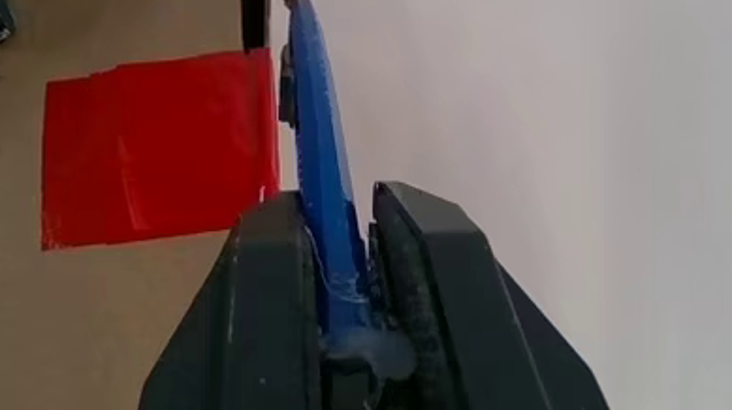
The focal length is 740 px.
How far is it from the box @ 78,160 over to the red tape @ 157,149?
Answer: approximately 17mm
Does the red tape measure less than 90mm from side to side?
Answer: yes
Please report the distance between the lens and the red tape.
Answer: approximately 157mm
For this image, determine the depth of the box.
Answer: approximately 157mm
